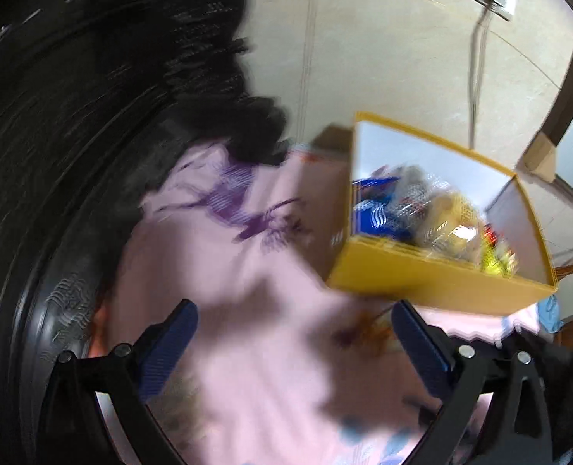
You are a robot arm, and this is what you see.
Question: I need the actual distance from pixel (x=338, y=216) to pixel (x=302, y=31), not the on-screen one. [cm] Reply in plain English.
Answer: The estimated distance from pixel (x=302, y=31) to pixel (x=338, y=216) is 29.3 centimeters.

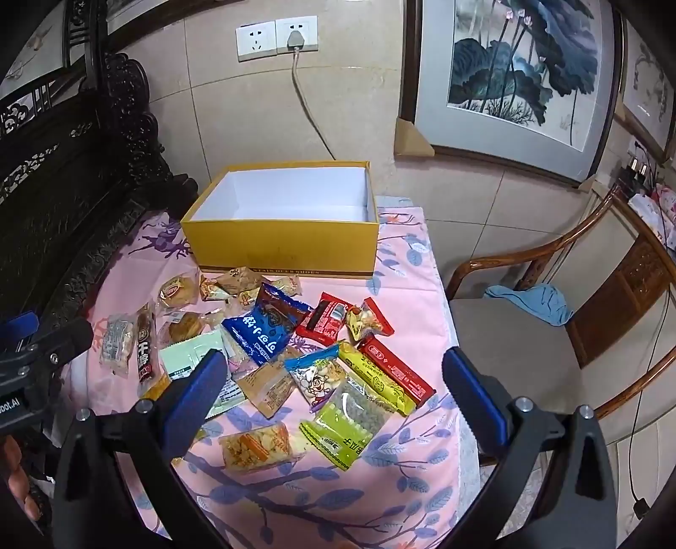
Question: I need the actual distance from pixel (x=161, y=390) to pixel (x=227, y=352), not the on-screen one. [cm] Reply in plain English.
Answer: The estimated distance from pixel (x=227, y=352) to pixel (x=161, y=390) is 11.6 centimeters.

